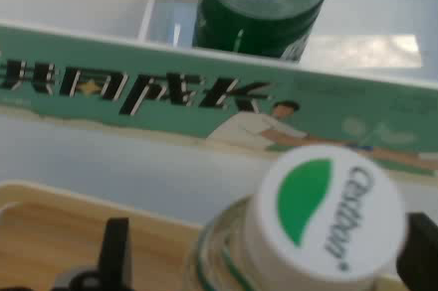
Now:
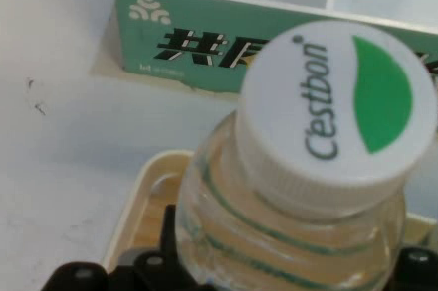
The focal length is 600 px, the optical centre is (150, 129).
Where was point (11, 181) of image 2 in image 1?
out of view
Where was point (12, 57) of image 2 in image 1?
out of view
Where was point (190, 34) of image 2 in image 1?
[23, 64]
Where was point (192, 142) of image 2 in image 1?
[38, 170]
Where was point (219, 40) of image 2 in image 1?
[51, 70]
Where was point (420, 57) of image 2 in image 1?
[232, 82]
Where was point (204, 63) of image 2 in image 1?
[45, 92]
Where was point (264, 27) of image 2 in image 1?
[88, 57]
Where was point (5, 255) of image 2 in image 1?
out of view
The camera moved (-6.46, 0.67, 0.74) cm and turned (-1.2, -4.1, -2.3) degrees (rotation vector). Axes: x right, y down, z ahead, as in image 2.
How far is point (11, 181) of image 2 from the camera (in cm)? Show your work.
Match in image 1: out of view, so can't triangulate
Estimated depth ≈ 34.0 cm
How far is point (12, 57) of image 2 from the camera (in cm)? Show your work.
Match in image 1: out of view, so can't triangulate
Estimated depth ≈ 38.1 cm
